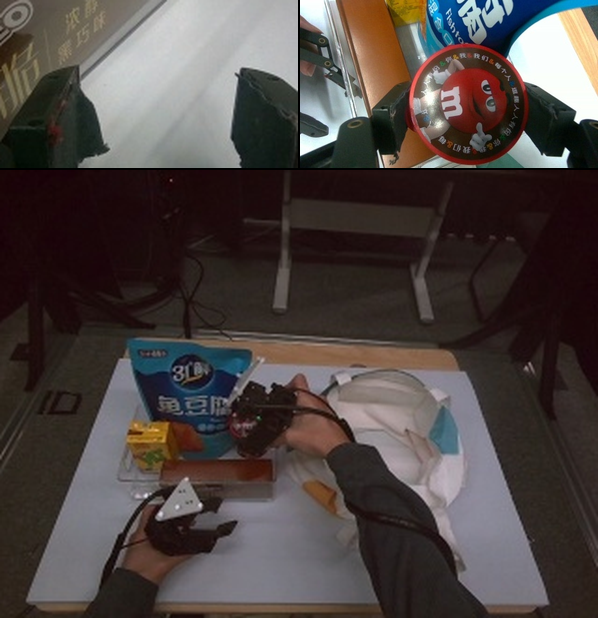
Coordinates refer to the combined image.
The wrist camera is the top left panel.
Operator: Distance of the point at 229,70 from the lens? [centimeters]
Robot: 14.7 cm
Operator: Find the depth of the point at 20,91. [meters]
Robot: 0.095 m
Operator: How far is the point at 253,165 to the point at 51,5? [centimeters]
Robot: 6.6 cm
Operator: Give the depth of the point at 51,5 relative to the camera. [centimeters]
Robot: 9.5 cm
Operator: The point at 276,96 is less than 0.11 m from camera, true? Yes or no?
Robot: yes
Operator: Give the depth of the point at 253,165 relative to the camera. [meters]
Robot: 0.083 m
